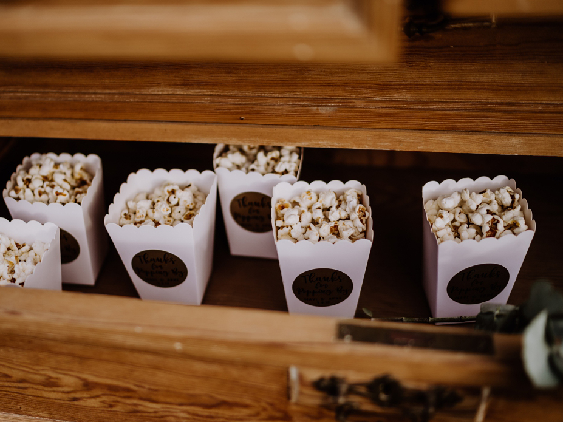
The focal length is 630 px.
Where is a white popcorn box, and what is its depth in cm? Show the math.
Location: (470, 257)
Edge pixels: (456, 316), (491, 178)
Size in the image = √((491 − 456)² + (316 − 178)²) = 142 px
Physical size ≈ 11.3 cm
Depth = focal length × physical size / size in the image = 630 × 11.3 / 142 = 50.1 cm
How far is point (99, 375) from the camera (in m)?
0.437
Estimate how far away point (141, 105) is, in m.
0.517
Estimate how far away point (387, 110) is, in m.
0.481
